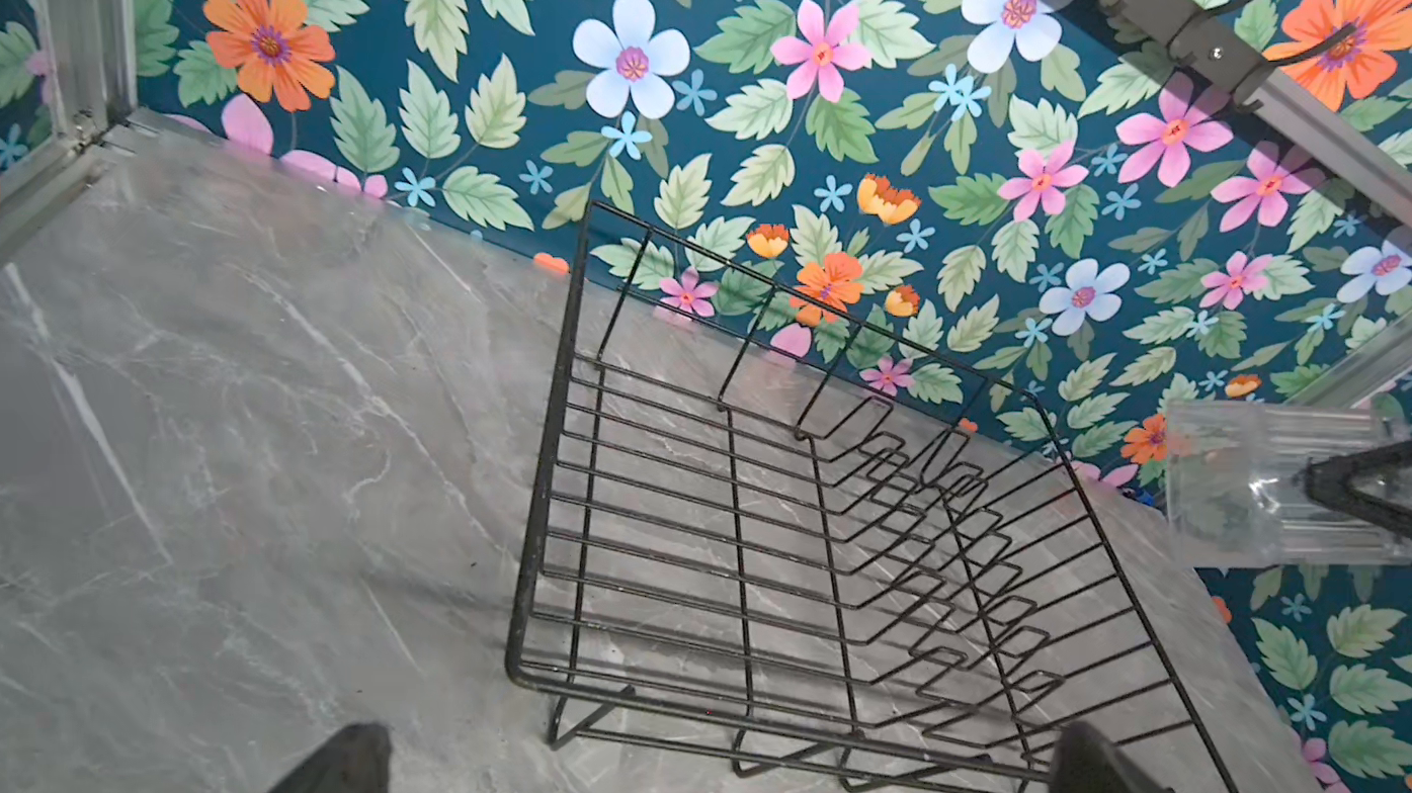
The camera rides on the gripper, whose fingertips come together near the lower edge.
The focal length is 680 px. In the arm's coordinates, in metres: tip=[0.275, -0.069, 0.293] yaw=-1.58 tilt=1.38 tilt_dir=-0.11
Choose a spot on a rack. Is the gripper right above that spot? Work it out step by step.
Rack: pixel (819, 585)
Where the gripper would land: below the picture
Offset right in the picture ≈ 0.226 m
Offset up in the picture ≈ 0.265 m
Picture right, in the arm's axes = (cos(yaw), sin(yaw)) = (cos(-1.58), sin(-1.58)) = (-0.009, -1.000)
Picture up, in the arm's axes = (-sin(yaw), cos(yaw)) = (1.000, -0.009)
Move = offset right × picture right + offset up × picture up = 0.226 × (-0.009, -1.000) + 0.265 × (1.000, -0.009) = (0.263, -0.228) m
New position = tip + move = (0.275, -0.069) + (0.263, -0.228) = (0.538, -0.297) m
Distance to move = √(0.263² + (-0.228)²) = 0.348 m
Lined up (within 0.02 m)? 0.348 ≥ 0.02, so no
